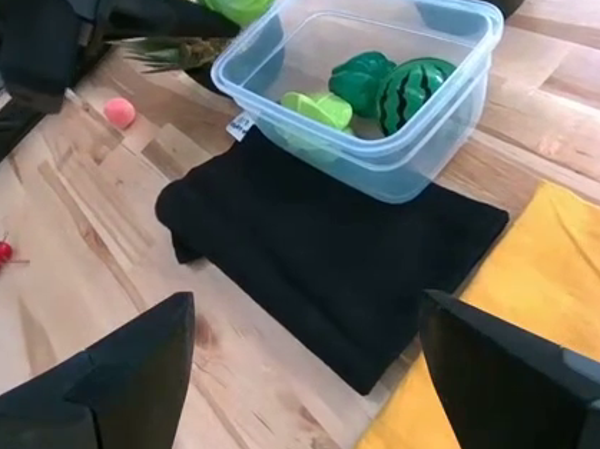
Along the direction of approach, how far does the black folded cloth at (331, 252) lie ahead of the tips? Answer in centimetres. Tell me briefly. Approximately 20.0 cm.
how much to nudge the hand left or right for the black folded cloth at (331, 252)
Answer in centimetres. Tell me briefly. 3.2 cm to the right, roughly.
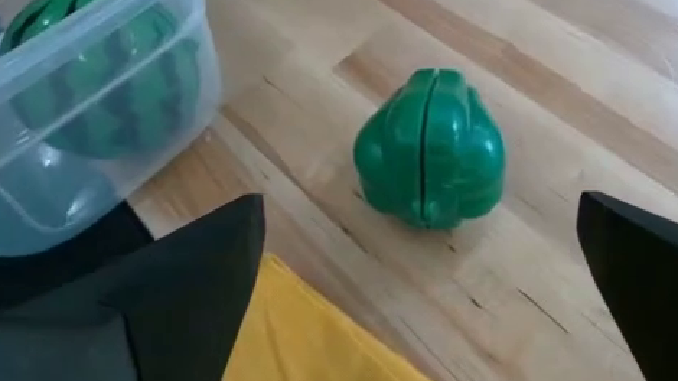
Along the direction of approach, how far does the dark green striped ball at (88, 74) lie ahead of the tips? Answer in centimetres. Tell me briefly. Approximately 2.7 cm.
how much to nudge the hand left or right for the dark green striped ball at (88, 74)
Answer in centimetres. Tell me briefly. 9.0 cm to the left, roughly.
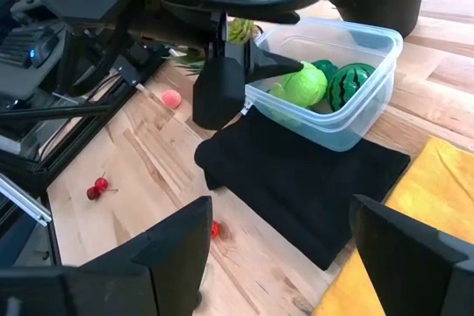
Along the direction of approach, how far does the tupperware at (370, 96) lie ahead of the tips? Answer in centimetres. Tell me briefly. Approximately 17.8 cm.
how much to nudge the hand left or right for the tupperware at (370, 96)
Answer in centimetres. Tell me briefly. 9.7 cm to the right, roughly.
